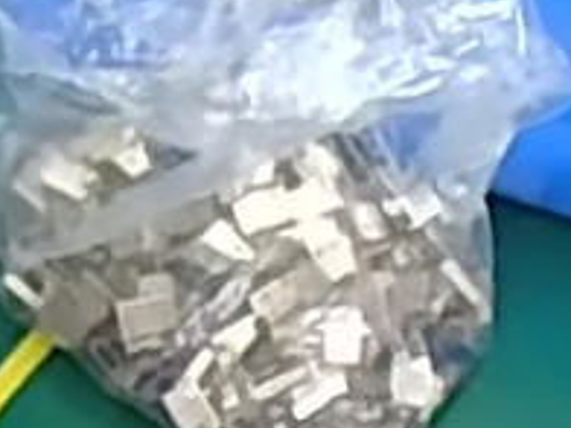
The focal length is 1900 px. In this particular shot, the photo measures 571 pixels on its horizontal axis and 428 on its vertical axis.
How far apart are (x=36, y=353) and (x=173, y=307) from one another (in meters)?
0.055

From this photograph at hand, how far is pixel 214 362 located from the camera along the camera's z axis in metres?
0.589

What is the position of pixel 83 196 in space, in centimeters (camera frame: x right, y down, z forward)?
(-6.9, -0.6, 64.8)

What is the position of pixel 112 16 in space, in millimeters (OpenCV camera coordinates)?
(-57, -65, 623)

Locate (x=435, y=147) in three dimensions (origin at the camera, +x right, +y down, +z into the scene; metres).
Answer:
(0.045, -0.020, 0.566)

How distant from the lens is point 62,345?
0.618 metres

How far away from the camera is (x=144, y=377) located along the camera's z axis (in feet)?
1.956

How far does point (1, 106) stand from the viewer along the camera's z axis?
0.626 metres

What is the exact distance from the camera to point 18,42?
0.618m

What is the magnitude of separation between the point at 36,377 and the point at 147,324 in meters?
0.046

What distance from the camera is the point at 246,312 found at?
0.604 m

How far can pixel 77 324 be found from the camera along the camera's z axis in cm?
61.1

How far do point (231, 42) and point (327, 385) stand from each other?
0.112 metres

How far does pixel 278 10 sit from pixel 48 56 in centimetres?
7.9

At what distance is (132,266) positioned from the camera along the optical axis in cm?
61.5

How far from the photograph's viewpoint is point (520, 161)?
0.688 meters
